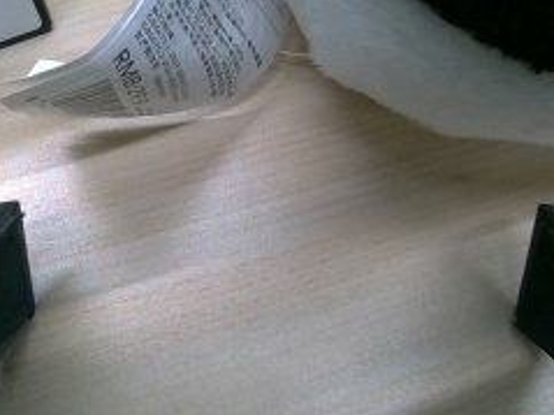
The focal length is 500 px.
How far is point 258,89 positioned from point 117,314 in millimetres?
61

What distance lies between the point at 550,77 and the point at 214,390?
0.07m

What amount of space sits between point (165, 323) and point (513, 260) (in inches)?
2.79

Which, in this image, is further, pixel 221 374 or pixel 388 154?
pixel 388 154

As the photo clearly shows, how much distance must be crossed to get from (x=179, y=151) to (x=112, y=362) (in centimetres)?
4.6

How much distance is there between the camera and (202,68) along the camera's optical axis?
0.09m

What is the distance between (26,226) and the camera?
3.95 inches

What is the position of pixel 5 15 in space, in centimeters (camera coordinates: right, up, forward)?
(-6.4, 4.5, 11.2)

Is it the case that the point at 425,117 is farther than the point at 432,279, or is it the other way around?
the point at 432,279

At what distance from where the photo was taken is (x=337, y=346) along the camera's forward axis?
0.10 metres

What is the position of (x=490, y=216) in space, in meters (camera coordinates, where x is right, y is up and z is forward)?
(0.045, -0.002, 0.111)

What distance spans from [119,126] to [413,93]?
67 mm

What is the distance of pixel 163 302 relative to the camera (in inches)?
3.81

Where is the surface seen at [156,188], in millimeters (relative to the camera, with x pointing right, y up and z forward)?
(-26, 4, 107)

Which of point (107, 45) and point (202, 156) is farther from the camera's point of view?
point (202, 156)

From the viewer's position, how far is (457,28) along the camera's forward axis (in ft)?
0.21

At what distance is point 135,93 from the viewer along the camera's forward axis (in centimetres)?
8.2

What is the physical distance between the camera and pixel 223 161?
111 mm

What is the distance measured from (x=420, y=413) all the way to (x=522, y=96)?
0.189ft

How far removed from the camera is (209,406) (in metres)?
0.09

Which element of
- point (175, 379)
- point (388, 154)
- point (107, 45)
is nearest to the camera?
point (107, 45)

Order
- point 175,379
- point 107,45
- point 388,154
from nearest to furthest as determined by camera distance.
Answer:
point 107,45, point 175,379, point 388,154

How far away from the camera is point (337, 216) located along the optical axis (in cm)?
10.8
